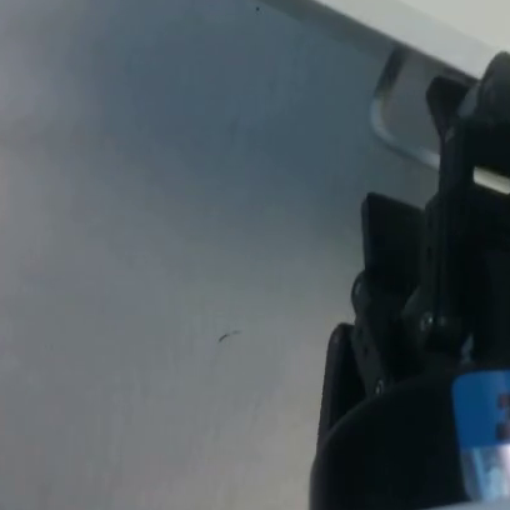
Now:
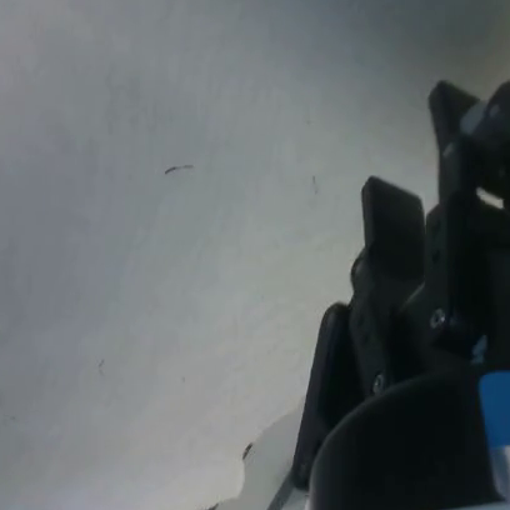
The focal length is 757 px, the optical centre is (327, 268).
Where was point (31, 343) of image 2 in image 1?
[127, 502]
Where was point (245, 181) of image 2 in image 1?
[284, 337]
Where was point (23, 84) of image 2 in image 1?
[105, 289]
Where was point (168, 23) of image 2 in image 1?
[207, 225]
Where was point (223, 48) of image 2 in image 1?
[251, 235]
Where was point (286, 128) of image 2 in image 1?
[311, 288]
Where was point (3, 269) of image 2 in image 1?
[100, 440]
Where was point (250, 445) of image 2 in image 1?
out of view
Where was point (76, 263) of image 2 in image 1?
[157, 426]
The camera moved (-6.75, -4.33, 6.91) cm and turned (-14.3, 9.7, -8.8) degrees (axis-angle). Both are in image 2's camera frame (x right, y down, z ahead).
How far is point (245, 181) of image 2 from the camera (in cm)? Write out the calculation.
In image 1: (284, 337)
Lens distortion: small
Corrected for the turn = (284, 337) rotated by (14.3, -9.7, 8.8) degrees = (156, 129)
Disparity in x = 156 - 245 = -89 px
Pixels from centre = 156 - 327 = -171 px
Depth = (focal length * move right - pixels from centre * move ahead) / disparity = (757 * (-6.75) - (-171) * 6.91) / (-89) = (-5109.75 - (-1181.61)) / (-89) = -3928.14 / (-89) = 44.1 cm
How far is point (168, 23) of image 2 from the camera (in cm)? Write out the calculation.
In image 1: (207, 225)
Lens distortion: small
Corrected for the turn = (207, 225) rotated by (14.3, -9.7, 8.8) degrees = (85, -8)
Disparity in x = 85 - 168 = -83 px
Pixels from centre = 85 - 327 = -242 px
Depth = (focal length * move right - pixels from centre * move ahead) / disparity = (757 * (-6.75) - (-242) * 6.91) / (-83) = (-5109.75 - (-1672.22)) / (-83) = -3437.53 / (-83) = 41.4 cm
